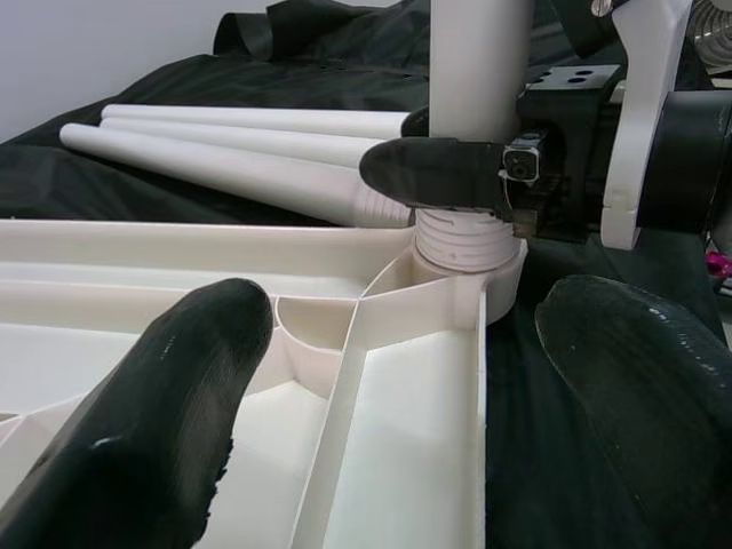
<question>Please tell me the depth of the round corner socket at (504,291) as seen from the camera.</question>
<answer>About 23 centimeters.</answer>
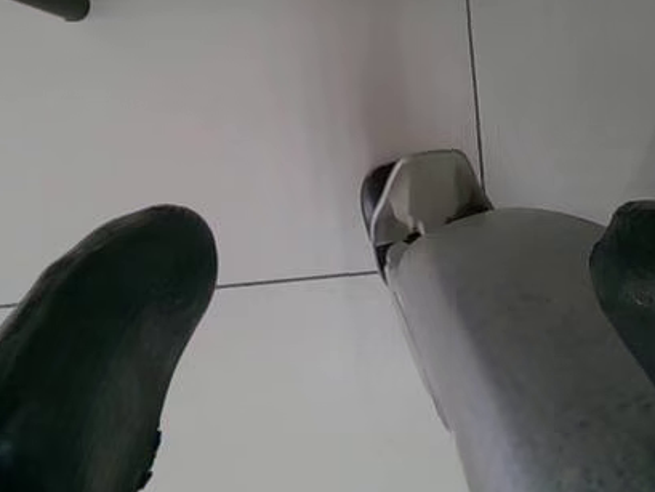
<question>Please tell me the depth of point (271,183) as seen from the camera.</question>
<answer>About 61 centimeters.</answer>
